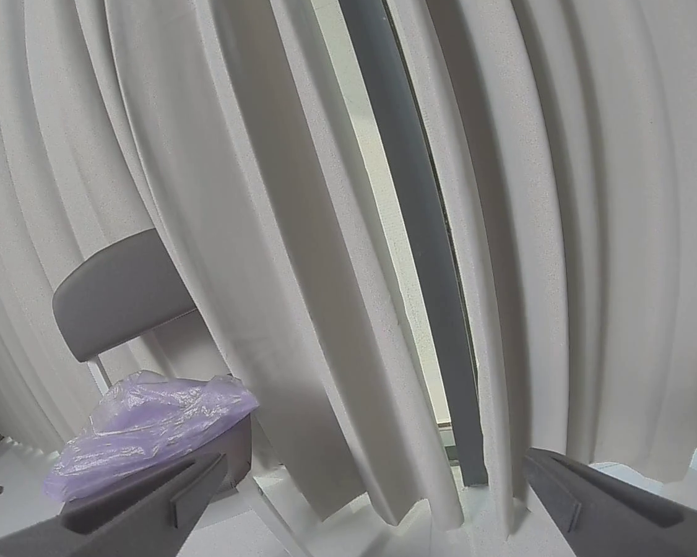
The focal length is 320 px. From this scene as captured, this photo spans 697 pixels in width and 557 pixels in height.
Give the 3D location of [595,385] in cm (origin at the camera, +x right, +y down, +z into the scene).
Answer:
(45.1, 19.2, 47.0)

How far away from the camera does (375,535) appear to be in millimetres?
631

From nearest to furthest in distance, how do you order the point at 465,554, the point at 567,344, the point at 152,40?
the point at 567,344, the point at 152,40, the point at 465,554

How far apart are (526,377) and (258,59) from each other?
2.010 ft

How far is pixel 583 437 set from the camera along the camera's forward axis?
50.5cm

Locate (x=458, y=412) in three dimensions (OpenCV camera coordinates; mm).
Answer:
(230, 279, 613)

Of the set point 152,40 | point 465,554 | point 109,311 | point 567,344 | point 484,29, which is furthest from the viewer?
point 109,311

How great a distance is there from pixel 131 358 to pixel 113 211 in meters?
0.431

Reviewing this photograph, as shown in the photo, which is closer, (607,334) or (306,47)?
(306,47)

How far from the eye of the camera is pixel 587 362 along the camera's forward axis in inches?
17.75

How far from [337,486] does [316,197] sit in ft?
2.157

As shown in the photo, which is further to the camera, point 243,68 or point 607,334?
point 607,334

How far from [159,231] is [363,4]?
522 mm

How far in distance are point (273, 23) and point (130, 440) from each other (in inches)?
26.91

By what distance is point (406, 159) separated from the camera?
1.578ft

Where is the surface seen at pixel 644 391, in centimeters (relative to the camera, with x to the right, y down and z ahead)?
(55.3, 20.6, 43.4)

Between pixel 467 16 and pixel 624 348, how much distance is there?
0.577 m

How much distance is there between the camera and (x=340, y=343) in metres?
0.506

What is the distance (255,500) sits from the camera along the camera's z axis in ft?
1.343

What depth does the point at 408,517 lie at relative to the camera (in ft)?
2.138

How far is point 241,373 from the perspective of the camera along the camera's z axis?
571 millimetres

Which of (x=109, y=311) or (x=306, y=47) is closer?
(x=306, y=47)

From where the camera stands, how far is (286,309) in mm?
592
